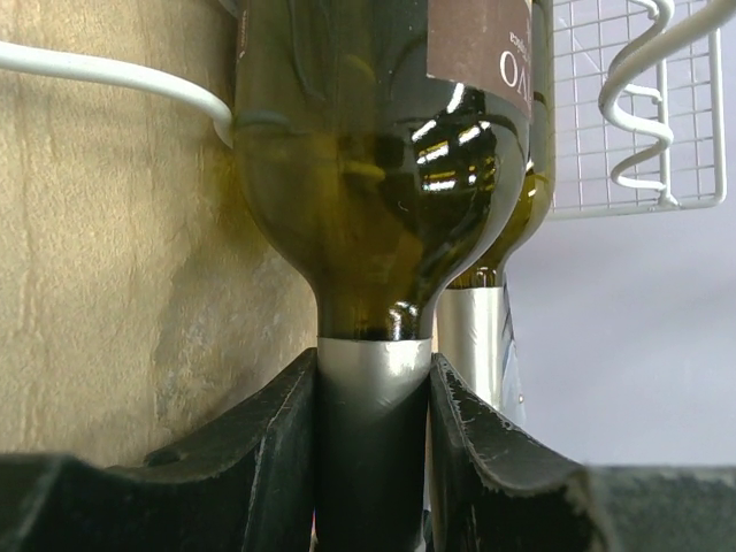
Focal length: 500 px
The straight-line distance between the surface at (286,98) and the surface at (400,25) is 27 millimetres.
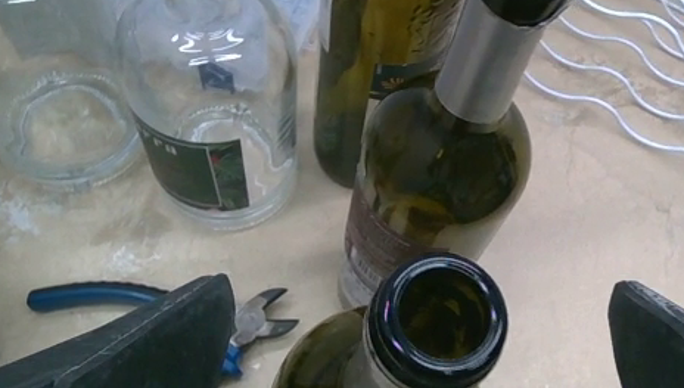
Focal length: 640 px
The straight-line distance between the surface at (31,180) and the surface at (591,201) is 396 millimetres.
